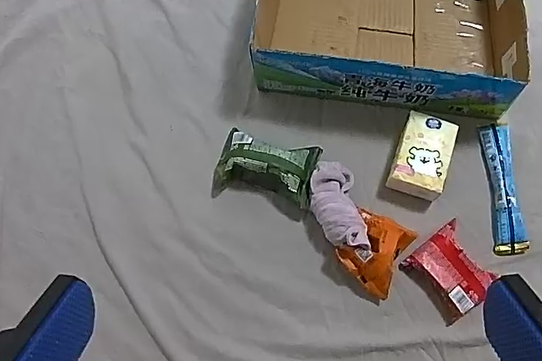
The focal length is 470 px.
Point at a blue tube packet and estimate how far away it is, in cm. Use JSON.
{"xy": [503, 190], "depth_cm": 53.4}
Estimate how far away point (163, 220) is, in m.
0.540
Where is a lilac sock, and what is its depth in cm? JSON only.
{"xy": [337, 205], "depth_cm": 50.6}
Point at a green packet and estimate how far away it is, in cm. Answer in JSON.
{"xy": [266, 164], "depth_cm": 52.9}
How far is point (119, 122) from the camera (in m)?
0.598
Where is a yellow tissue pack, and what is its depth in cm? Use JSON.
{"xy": [424, 156], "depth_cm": 53.0}
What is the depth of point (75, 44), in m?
0.649
